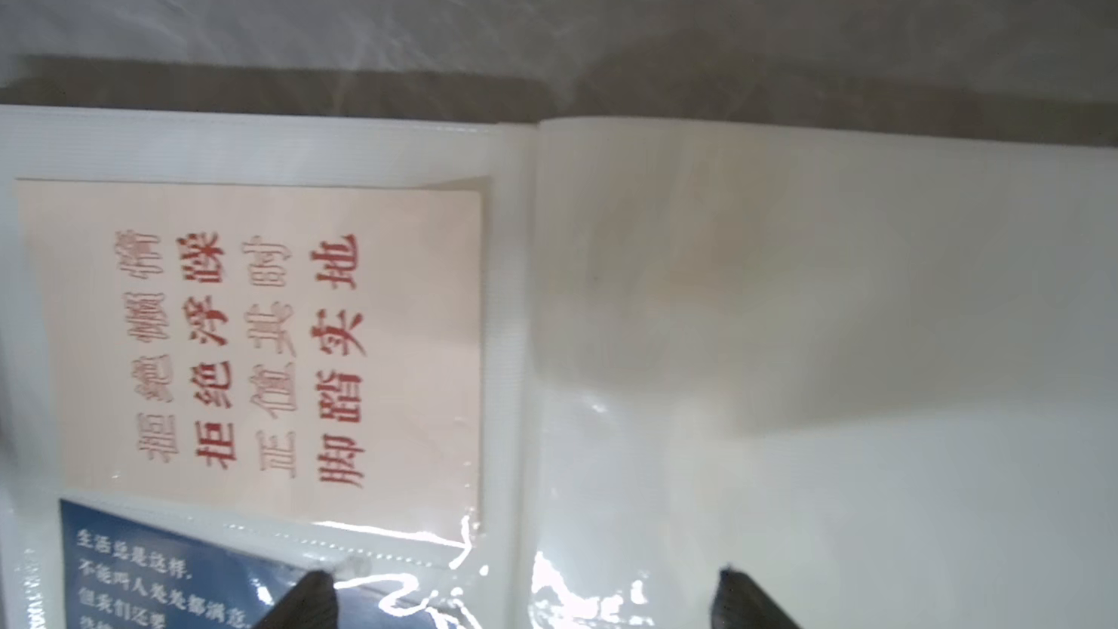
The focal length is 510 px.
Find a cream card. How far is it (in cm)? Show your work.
Pixel: (261, 320)
Opposite edges: (243, 510), (251, 186)
Apparent size = sqrt((251 - 243)^2 + (510 - 186)^2) = 324 px
Physical size: about 9.1 cm
Distance = focal length * physical size / apparent size = 510 * 9.1 / 324 = 14.3 cm
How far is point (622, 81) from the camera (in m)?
0.134
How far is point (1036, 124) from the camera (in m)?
0.122
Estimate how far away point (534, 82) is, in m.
0.137
